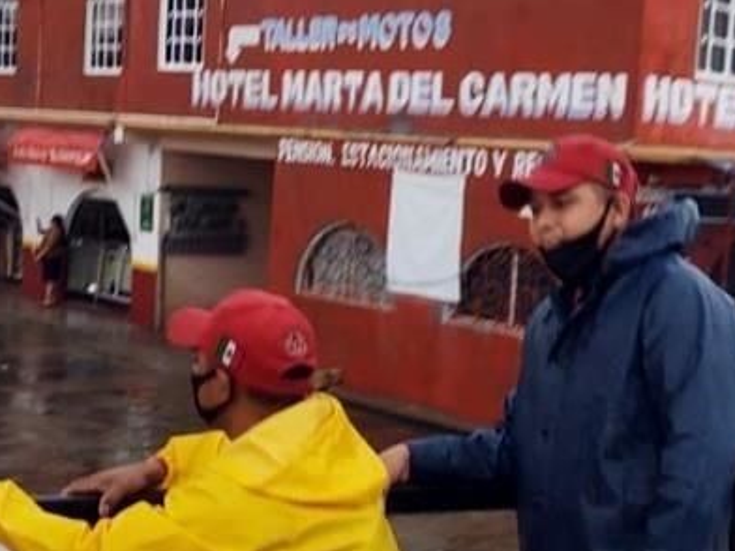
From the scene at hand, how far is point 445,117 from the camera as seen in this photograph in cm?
1557

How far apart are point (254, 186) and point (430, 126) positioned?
5547 mm

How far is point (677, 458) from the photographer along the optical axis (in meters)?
2.79

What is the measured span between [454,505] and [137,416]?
11214 mm

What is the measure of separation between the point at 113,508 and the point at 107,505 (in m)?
0.01

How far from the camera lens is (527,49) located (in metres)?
14.8

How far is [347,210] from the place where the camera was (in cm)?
1649

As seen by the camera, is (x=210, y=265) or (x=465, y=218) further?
(x=210, y=265)

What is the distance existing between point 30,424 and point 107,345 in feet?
15.9

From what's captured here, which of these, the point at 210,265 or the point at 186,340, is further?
the point at 210,265

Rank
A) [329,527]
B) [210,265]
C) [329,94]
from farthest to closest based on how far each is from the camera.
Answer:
1. [210,265]
2. [329,94]
3. [329,527]

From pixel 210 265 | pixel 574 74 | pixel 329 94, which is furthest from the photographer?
pixel 210 265

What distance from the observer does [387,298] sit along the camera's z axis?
16096mm

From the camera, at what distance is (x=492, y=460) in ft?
10.9

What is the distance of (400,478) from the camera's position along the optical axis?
132 inches

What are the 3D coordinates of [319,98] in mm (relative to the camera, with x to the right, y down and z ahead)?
(-534, -1942, 17072)

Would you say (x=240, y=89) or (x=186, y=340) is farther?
(x=240, y=89)

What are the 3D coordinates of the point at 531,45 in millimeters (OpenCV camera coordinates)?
(1513, -2134, 14720)

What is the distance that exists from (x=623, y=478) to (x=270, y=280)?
14847 millimetres

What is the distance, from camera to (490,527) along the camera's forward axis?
11.3m

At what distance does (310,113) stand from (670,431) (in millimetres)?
14531

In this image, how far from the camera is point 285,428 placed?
2.56 metres

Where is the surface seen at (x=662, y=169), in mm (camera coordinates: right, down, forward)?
(2565, -918, 13864)
